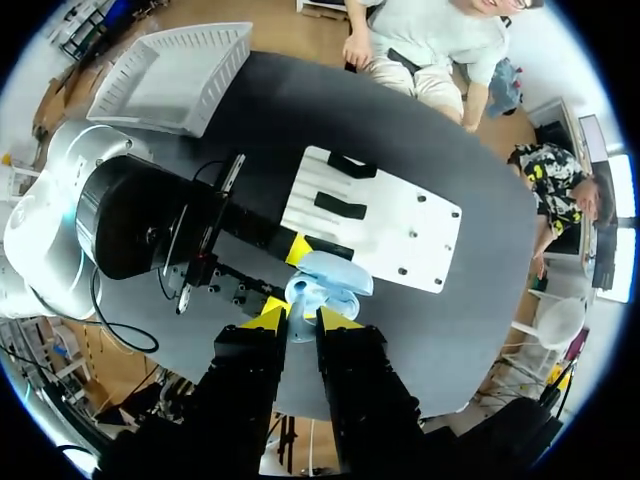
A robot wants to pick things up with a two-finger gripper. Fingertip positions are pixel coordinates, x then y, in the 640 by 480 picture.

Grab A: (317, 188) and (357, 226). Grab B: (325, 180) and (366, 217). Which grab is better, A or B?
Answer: A

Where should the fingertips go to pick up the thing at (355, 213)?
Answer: [[333, 221], [341, 193]]

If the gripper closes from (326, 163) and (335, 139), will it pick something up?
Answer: No

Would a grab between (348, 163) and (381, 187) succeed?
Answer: No

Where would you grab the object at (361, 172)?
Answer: [[344, 182], [352, 157]]

